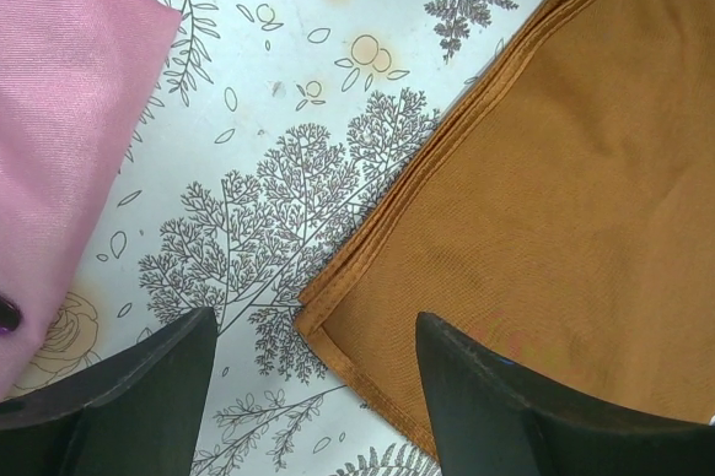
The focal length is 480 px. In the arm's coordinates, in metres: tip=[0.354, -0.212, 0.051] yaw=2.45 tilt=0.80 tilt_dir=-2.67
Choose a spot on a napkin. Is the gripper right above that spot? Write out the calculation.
Napkin: at (574, 173)
Going straight down, the gripper lands at: (283, 299)
Error right in the picture ≈ 0.134 m
Error up in the picture ≈ 0.048 m
Picture right, in the arm's axes = (cos(yaw), sin(yaw)) = (cos(2.45), sin(2.45)) = (-0.770, 0.638)
Picture up, in the arm's axes = (-sin(yaw), cos(yaw)) = (-0.638, -0.770)
Move = error right × picture right + error up × picture up = 0.134 × (-0.770, 0.638) + 0.048 × (-0.638, -0.770) = (-0.134, 0.049) m
Target = tip + move = (0.354, -0.212) + (-0.134, 0.049) = (0.220, -0.163) m
Distance to move = √((-0.134)² + 0.049²) = 0.143 m
Lined up (within 0.02 m)? 0.143 ≥ 0.02, so no
